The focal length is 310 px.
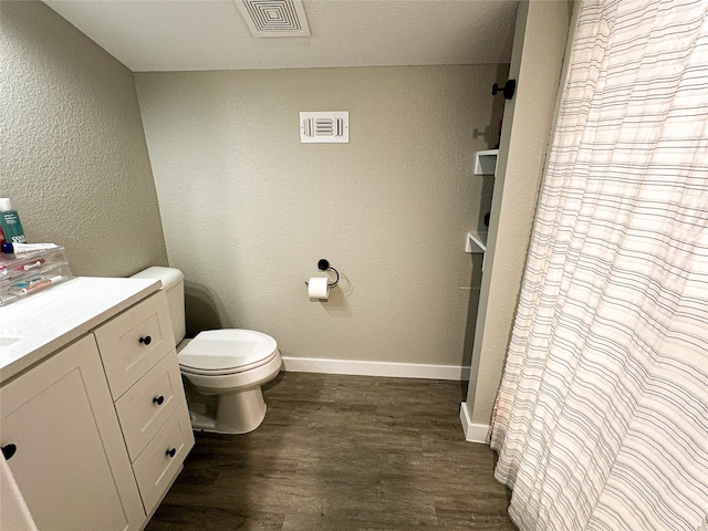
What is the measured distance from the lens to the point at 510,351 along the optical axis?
1.32 metres

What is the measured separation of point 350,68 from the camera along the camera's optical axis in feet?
5.16

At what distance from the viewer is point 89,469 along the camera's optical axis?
0.91 meters

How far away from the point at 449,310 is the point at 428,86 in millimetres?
1251

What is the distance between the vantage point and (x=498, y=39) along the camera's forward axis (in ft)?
4.42

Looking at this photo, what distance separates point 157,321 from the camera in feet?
3.92

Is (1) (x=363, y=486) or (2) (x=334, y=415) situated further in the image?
(2) (x=334, y=415)

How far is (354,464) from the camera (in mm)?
1520

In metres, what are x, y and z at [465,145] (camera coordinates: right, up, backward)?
(0.58, 0.63, -1.64)

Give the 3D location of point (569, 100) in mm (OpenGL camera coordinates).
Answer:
(690, 530, -1008)

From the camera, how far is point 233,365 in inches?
60.0

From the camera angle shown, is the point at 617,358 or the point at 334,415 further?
the point at 334,415

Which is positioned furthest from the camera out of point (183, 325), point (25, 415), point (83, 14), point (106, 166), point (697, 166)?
point (183, 325)

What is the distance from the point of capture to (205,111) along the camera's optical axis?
169 cm

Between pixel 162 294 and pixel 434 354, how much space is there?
1.60 m

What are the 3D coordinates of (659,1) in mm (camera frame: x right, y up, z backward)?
(678, 585, -697)

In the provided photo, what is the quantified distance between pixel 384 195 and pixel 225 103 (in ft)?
3.22

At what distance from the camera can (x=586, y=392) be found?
865 mm

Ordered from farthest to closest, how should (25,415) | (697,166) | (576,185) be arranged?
(576,185) → (25,415) → (697,166)

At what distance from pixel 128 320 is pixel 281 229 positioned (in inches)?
38.4

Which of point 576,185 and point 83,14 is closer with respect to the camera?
point 576,185

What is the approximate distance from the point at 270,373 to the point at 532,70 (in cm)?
171

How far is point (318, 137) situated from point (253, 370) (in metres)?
1.25
